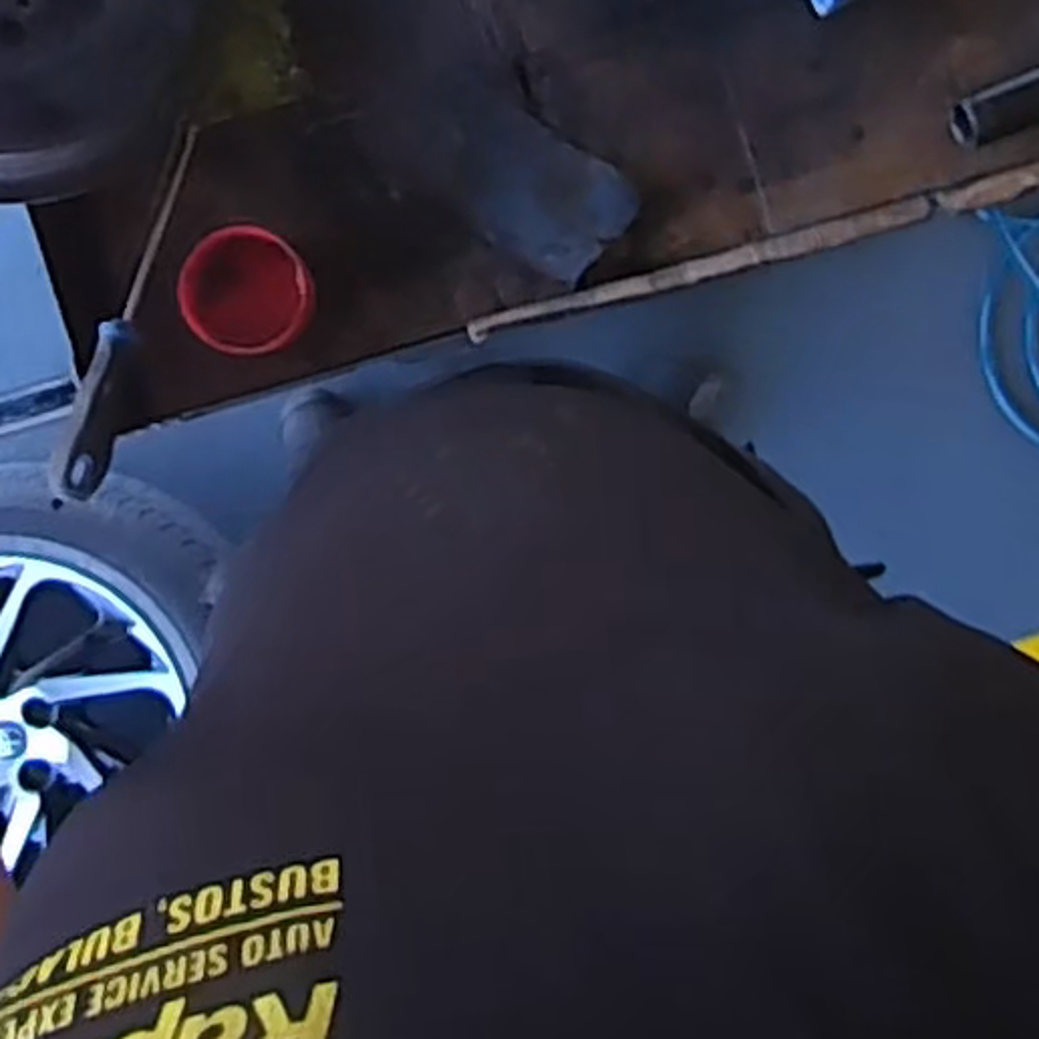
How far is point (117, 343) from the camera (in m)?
0.635
